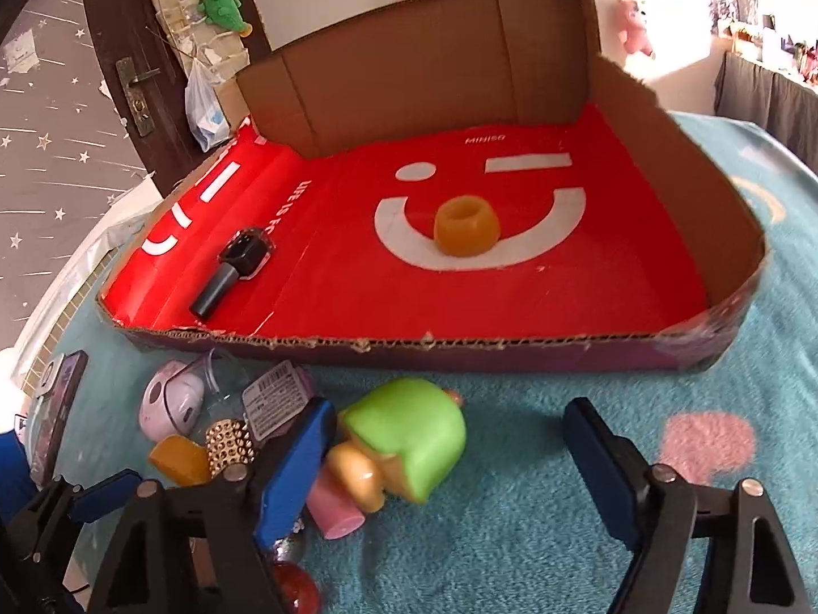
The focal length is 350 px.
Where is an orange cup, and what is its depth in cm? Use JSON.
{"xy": [467, 228], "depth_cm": 17.3}
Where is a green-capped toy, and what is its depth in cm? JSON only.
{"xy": [414, 444], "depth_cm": 9.6}
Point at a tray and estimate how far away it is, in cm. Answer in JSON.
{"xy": [504, 353], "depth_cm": 10.2}
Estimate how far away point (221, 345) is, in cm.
13.4
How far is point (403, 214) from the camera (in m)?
0.22
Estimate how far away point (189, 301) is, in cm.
21.0
